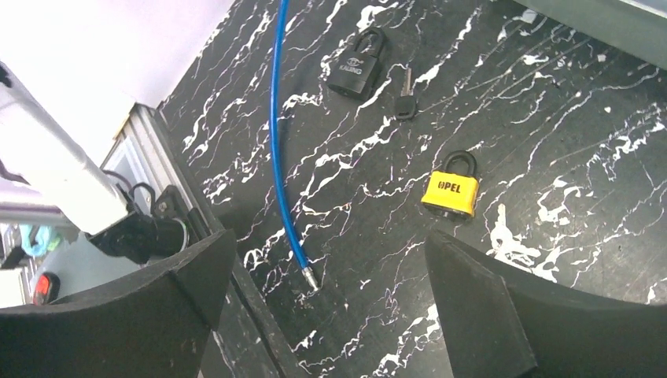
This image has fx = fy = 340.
Taking depth into account, the spot at pixel [38, 185] and the spot at pixel [613, 211] are 54 cm apart.
The depth of the spot at pixel [193, 213] is 55 cm.
The spot at pixel [455, 184] lies at roughly 32 cm from the camera.
The depth gap between the spot at pixel [620, 78] and the farther spot at pixel [165, 67] is 36 cm.
The depth of the spot at pixel [38, 185] is 34 cm.
